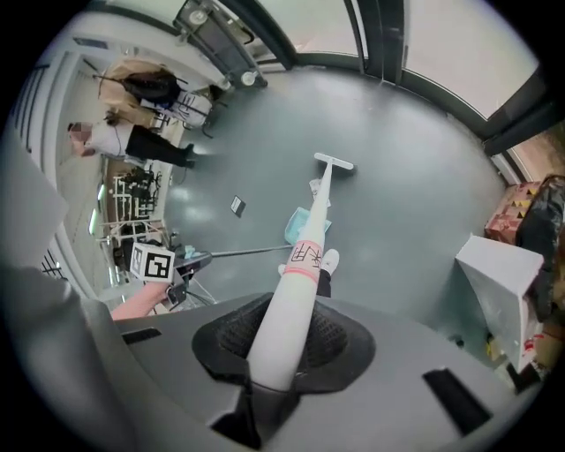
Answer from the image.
Query: Which of the point at (x=249, y=233) and the point at (x=390, y=311) is at the greater distance from the camera?
Result: point at (x=249, y=233)
Query: The point at (x=282, y=228) further away than the point at (x=190, y=173)?
Result: no
Query: depth from camera for the point at (x=272, y=190)
Measure in cm. Roughly is fine.
Result: 104
Query: What is the depth value of the point at (x=315, y=189) in cm? Roughly is fine.
Result: 87
